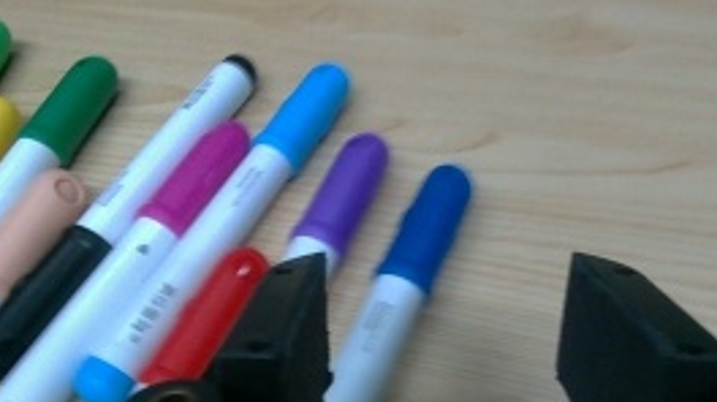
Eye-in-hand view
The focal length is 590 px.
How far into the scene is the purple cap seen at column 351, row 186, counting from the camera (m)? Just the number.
0.178
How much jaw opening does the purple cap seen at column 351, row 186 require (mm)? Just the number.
15
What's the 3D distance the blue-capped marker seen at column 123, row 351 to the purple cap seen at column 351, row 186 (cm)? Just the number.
7.8
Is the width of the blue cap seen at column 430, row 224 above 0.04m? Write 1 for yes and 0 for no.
0
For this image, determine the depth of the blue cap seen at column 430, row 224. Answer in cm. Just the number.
17.0
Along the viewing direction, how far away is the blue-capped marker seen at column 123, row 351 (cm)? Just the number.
14.9
